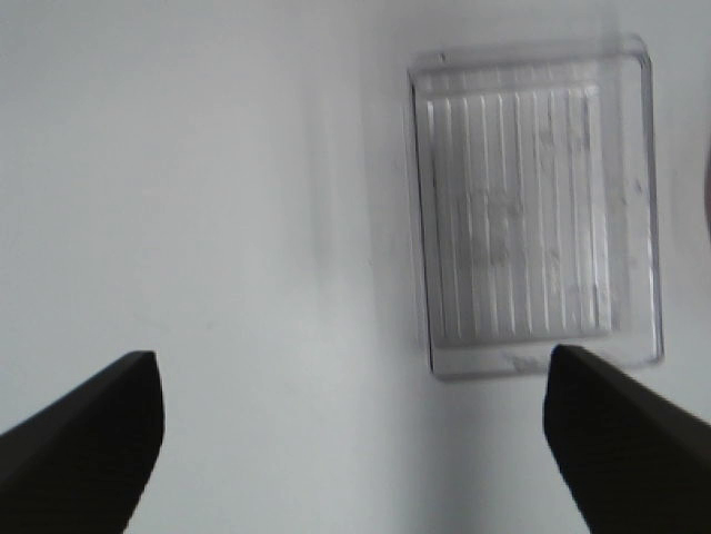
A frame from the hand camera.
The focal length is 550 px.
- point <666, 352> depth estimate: 366 mm
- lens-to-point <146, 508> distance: 374 mm
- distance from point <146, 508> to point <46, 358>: 121 mm
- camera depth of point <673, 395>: 367 mm
